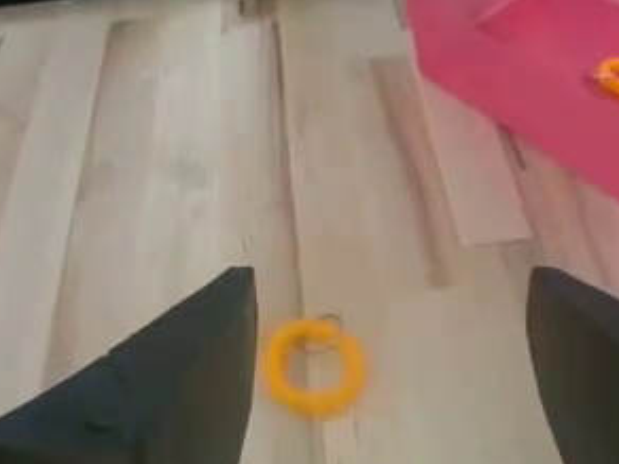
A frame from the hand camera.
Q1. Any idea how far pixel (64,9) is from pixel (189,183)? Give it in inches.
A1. 9.7 inches

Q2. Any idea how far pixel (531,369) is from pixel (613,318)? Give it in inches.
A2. 10.5 inches

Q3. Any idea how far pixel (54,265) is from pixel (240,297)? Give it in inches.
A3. 13.7 inches

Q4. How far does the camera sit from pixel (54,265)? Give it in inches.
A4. 16.2 inches

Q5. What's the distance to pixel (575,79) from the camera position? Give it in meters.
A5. 0.463 meters

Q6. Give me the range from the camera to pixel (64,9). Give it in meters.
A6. 0.576 meters

